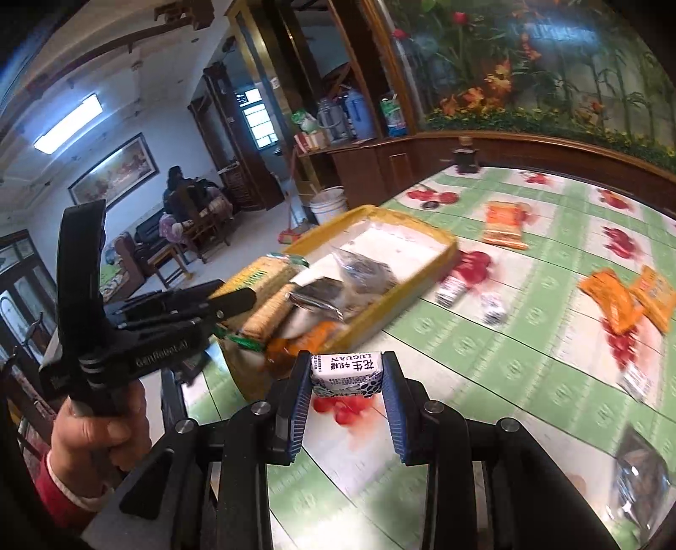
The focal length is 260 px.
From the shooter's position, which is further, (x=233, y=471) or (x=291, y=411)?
(x=291, y=411)

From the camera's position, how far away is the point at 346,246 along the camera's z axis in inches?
16.24

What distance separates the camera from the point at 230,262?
8.408 feet

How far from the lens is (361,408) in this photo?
0.207 meters

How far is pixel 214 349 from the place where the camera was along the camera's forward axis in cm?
32.5

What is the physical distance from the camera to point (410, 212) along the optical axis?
1.483 ft

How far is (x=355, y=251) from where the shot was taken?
39.5 centimetres

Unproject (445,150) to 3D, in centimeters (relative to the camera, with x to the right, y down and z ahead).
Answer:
(54.3, -75.7, 117.6)

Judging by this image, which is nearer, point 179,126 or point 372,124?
point 372,124

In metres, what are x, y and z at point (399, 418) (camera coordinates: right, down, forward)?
(0.018, 0.042, 0.078)

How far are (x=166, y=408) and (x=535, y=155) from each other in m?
1.448

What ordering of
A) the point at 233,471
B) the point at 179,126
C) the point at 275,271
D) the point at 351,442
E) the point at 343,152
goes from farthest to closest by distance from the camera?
the point at 179,126 > the point at 343,152 > the point at 275,271 > the point at 351,442 > the point at 233,471

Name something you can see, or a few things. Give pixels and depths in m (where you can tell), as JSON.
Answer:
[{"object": "dark foil packet", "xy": [642, 478]}, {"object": "cracker packet", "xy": [258, 275], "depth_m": 0.226}, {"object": "tray", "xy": [406, 292], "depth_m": 0.262}]

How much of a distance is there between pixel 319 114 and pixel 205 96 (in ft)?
11.031

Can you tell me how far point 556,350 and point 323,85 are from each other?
8.010 ft

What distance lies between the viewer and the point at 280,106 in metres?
1.736

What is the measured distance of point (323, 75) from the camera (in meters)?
1.703

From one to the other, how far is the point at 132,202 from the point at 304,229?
3.687 m
